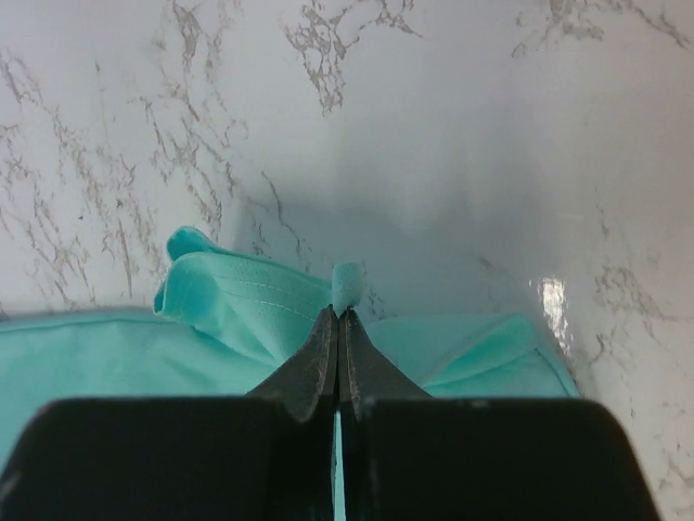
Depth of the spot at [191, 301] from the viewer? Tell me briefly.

The spot at [191, 301] sits 21.6 cm from the camera.

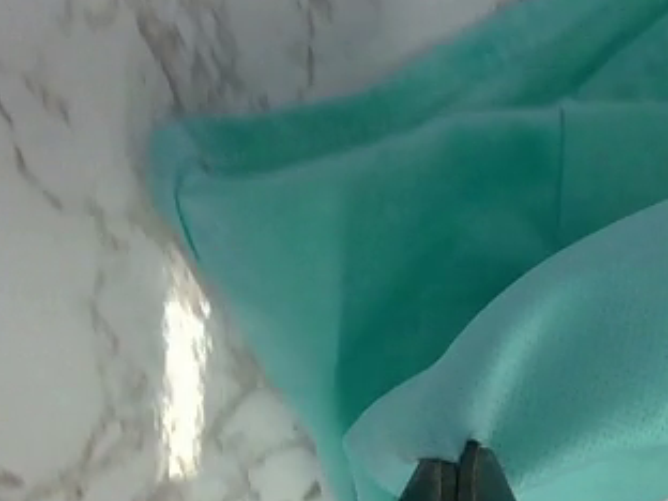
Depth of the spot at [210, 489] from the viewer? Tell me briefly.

The spot at [210, 489] sits 25.7 cm from the camera.

